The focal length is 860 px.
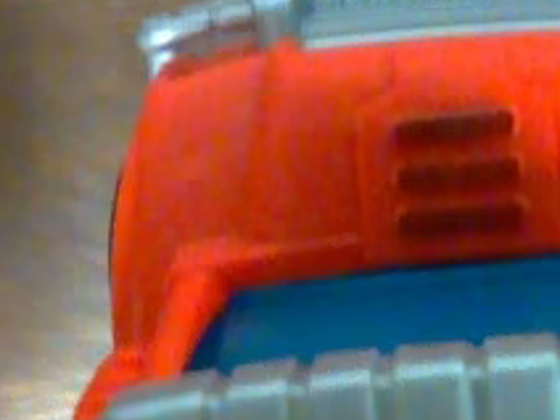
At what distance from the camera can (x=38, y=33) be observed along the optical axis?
0.476 ft

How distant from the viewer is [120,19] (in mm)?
142

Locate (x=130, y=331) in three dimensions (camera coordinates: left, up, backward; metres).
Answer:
(0.012, -0.010, -0.081)

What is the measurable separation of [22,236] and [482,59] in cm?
10.0

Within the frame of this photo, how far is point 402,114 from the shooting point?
0.241ft

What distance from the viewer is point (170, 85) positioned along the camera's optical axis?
8.5cm

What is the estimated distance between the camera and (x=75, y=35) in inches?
5.68

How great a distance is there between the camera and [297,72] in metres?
0.078

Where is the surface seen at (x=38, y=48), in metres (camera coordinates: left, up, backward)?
(0.036, 0.025, -0.146)

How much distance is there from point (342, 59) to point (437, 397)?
1.28 inches

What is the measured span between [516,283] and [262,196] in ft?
0.075

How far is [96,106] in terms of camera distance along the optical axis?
5.76 inches

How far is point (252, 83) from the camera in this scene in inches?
3.16

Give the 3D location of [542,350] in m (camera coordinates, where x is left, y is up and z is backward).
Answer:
(-0.018, -0.010, -0.058)

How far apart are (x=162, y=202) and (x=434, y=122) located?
0.083ft

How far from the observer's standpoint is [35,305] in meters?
0.156
